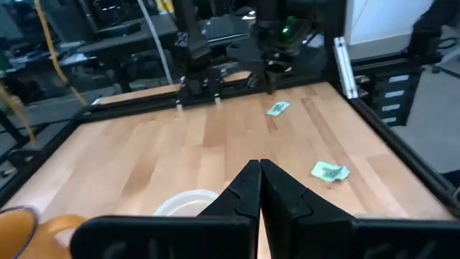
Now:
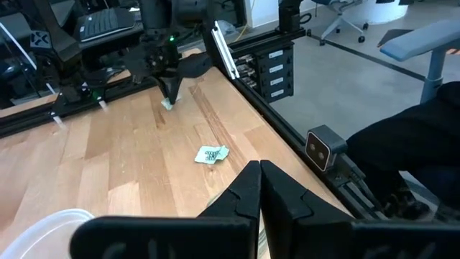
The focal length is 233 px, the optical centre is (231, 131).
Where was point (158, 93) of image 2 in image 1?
[269, 100]
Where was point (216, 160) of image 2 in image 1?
[335, 180]
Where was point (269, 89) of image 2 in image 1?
[379, 115]
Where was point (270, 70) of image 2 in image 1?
[386, 95]
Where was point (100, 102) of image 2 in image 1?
[216, 98]
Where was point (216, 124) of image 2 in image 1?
[333, 142]
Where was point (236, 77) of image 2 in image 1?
[354, 96]
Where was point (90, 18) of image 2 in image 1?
[208, 22]
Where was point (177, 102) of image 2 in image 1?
[289, 111]
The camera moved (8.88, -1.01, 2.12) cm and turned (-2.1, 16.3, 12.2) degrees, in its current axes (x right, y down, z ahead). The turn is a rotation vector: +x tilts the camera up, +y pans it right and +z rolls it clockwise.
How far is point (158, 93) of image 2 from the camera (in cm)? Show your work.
Match in image 1: (269, 100)
Lens distortion: small
Without the rotation = (269, 100) rotated by (2.1, -16.3, -12.2) degrees = (194, 91)
Disparity in x = 194 − 158 = 36 px
Pixels from centre = 194 − 231 = -37 px
Depth = (focal length × move right − pixels from centre × move ahead) / disparity = (233 × 8.88 − (-37) × 2.12) / 36 = (2069.04 − (-78.44)) / 36 = 2147.48 / 36 = 59.7 cm
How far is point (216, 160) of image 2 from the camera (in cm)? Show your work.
Match in image 1: (335, 180)
Lens distortion: small
Without the rotation = (335, 180) rotated by (2.1, -16.3, -12.2) degrees = (269, 153)
Disparity in x = 269 − 216 = 53 px
Pixels from centre = 269 − 231 = 38 px
Depth = (focal length × move right − pixels from centre × move ahead) / disparity = (233 × 8.88 − 38 × 2.12) / 53 = (2069.04 − 80.56) / 53 = 1988.48 / 53 = 37.5 cm
